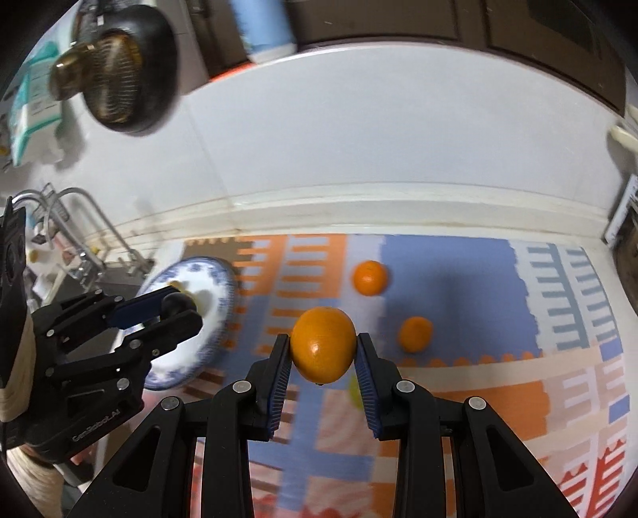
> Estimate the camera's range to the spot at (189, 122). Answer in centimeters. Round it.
around 26 centimeters
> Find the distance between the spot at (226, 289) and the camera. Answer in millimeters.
around 304 millimeters
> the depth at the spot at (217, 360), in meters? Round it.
around 0.25 meters
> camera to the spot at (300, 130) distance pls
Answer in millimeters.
around 267 millimeters
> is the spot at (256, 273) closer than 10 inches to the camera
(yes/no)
no
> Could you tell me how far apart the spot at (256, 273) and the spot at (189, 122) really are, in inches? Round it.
around 10 inches
